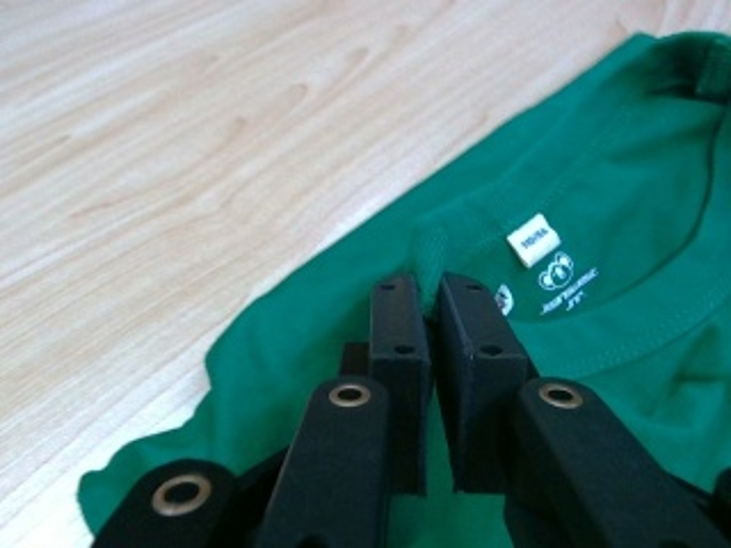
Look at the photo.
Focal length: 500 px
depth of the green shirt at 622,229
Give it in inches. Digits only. 6.2
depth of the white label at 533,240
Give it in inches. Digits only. 5.8
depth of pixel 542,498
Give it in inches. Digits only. 2.5
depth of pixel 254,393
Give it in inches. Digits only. 5.7
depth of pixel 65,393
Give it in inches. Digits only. 7.2
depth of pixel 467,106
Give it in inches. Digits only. 10.6
